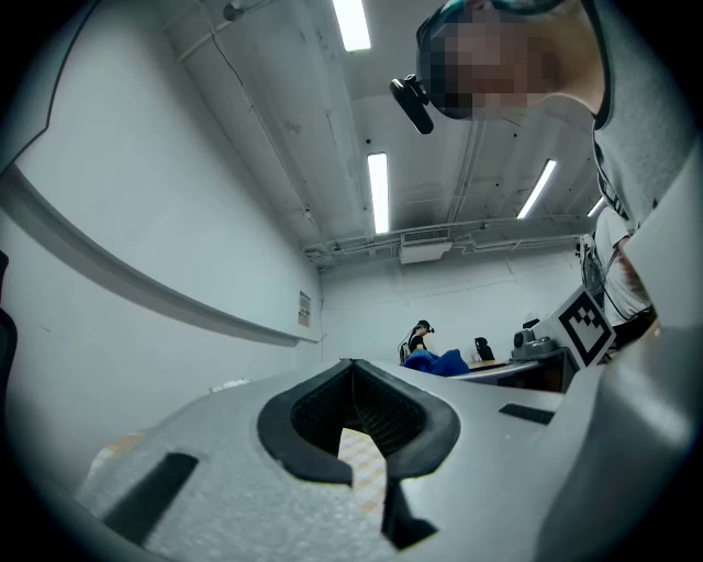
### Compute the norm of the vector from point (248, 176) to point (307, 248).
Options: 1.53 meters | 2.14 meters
1.53 meters

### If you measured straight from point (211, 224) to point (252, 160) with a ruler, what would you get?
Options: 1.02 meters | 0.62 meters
1.02 meters

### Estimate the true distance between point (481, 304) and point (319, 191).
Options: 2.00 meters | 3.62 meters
3.62 meters

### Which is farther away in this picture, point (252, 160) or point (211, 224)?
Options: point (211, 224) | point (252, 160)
point (252, 160)

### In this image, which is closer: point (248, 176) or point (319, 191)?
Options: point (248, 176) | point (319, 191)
point (248, 176)

